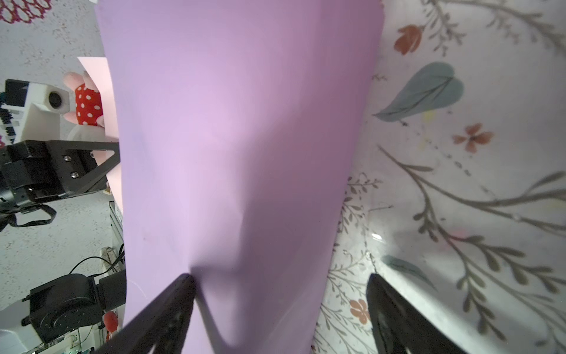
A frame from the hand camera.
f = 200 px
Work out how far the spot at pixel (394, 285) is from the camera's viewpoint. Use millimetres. 105 millimeters
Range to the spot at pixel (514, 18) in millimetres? 71 millimeters
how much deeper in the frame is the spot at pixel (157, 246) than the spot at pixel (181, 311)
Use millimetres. 34 millimeters
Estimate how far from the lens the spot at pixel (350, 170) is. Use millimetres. 115 millimeters
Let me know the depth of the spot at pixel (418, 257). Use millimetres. 97 millimeters
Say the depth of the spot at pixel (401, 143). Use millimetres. 97 millimeters
